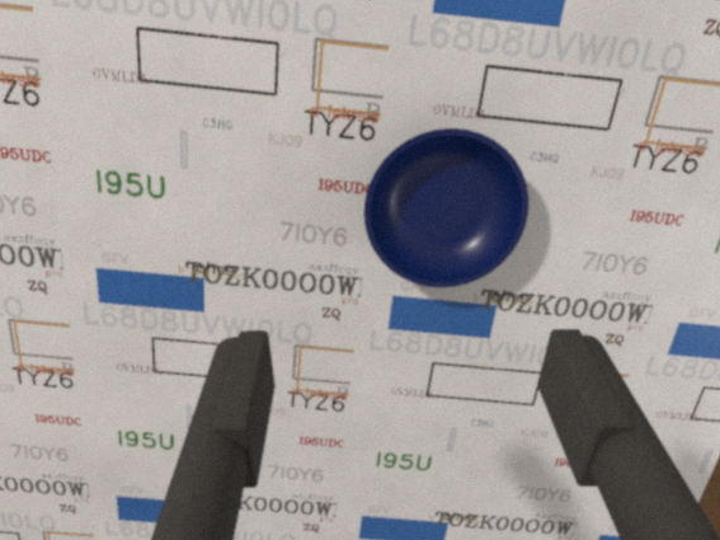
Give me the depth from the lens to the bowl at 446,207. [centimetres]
25 centimetres.

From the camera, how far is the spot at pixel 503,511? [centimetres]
34 centimetres.

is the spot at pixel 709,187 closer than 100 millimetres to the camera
No.

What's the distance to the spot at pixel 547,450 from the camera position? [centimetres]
32 centimetres.

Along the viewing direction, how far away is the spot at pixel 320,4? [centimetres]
22 centimetres.

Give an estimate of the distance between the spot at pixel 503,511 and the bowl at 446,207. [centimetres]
21 centimetres.

